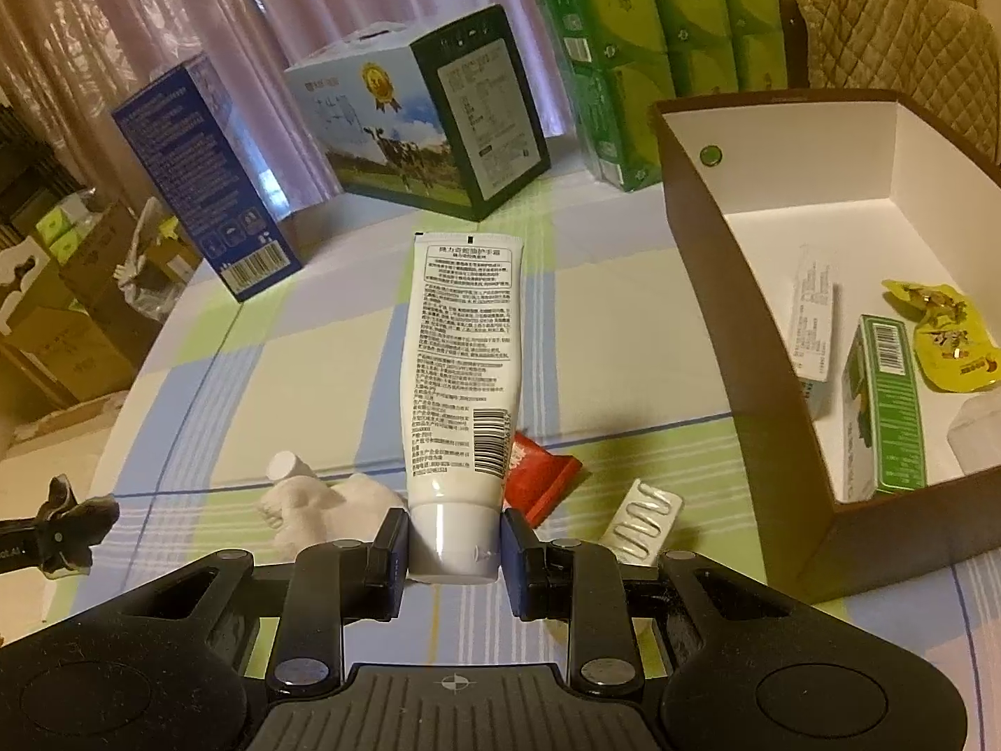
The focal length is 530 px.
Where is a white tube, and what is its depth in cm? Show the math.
Pixel: (476, 414)
Endpoints: (400, 407), (516, 408)
Span in the image = sqrt((516 - 400)^2 + (408 - 407)^2) = 116 px
Real span: about 3.0 cm
Distance = focal length * real span / span in the image = 530 * 3.0 / 116 = 13.7 cm
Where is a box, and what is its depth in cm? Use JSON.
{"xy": [422, 115], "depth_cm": 44.4}
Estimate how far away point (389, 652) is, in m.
0.273
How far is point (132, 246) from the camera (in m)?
1.045
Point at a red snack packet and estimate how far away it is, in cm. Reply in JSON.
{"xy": [538, 478], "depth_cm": 29.8}
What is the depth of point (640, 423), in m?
0.316
